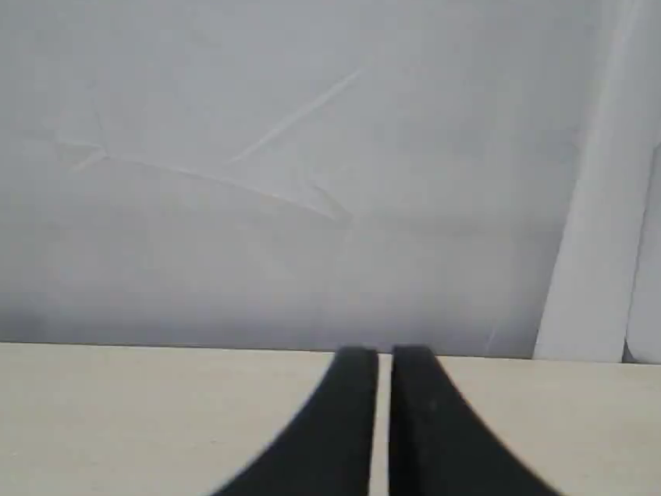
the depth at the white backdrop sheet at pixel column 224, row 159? I'd estimate 690 mm.
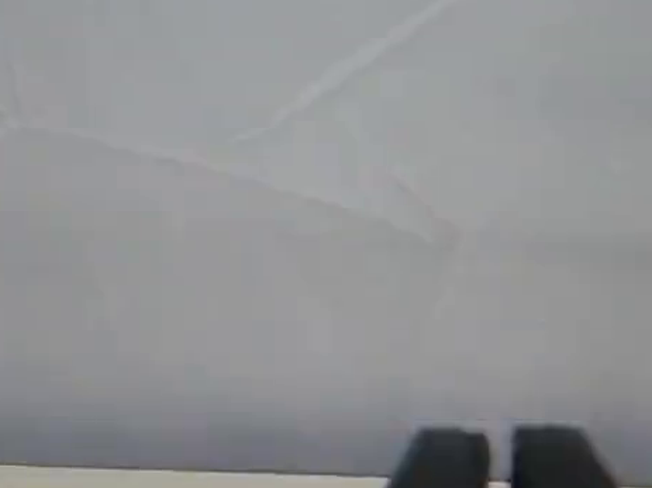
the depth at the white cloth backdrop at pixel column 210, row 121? I'd estimate 699 mm.
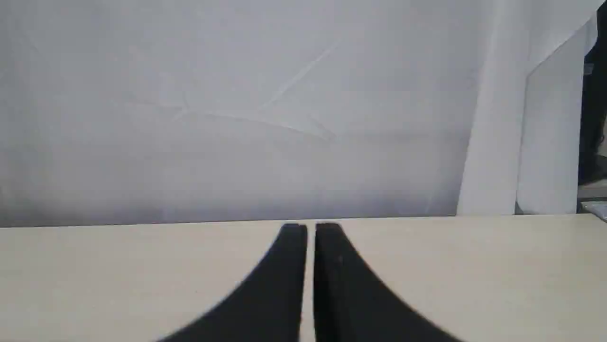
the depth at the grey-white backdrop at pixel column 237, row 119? I'd estimate 697 mm.
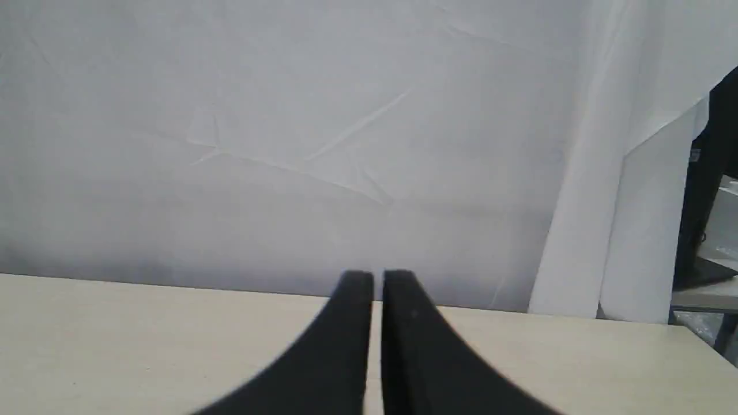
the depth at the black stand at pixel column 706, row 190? I'd estimate 909 mm.
